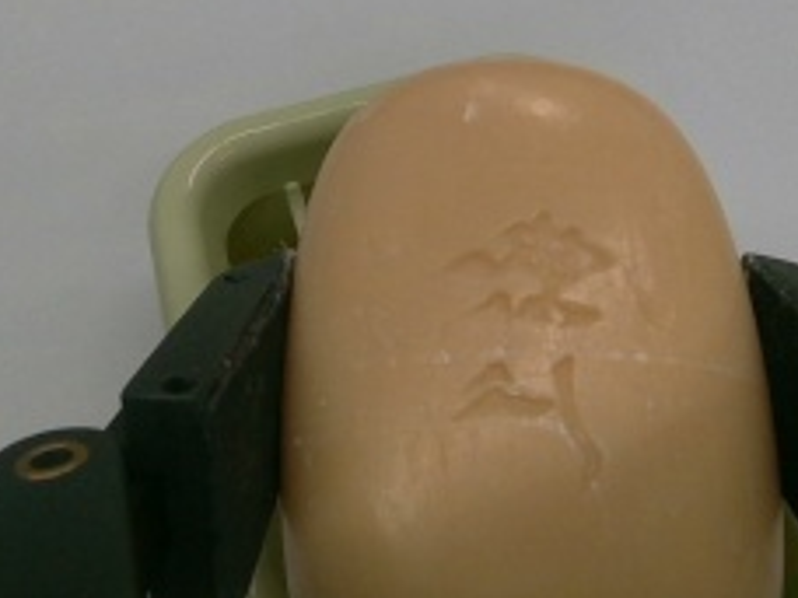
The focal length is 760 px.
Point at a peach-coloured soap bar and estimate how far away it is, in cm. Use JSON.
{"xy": [533, 505], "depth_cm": 7.1}
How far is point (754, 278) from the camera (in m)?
0.09
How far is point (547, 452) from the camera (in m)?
0.07
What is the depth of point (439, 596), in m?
0.07
